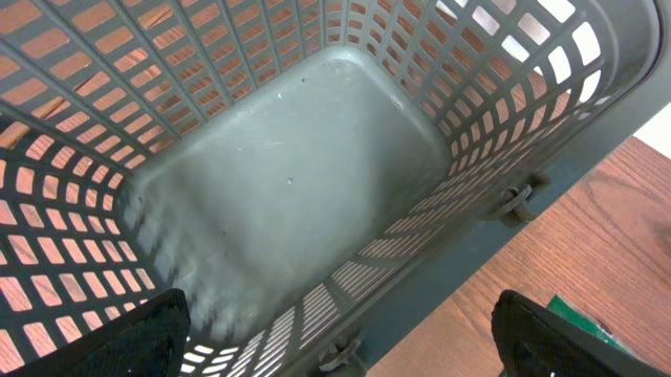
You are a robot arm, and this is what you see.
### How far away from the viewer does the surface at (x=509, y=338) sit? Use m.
0.085m.

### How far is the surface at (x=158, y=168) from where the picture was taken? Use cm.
39.6cm.

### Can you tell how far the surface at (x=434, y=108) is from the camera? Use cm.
39.8cm.

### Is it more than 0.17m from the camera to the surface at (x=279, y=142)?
Yes.

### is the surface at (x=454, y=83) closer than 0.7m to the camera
Yes.

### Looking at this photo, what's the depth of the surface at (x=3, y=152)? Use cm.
24.9cm.

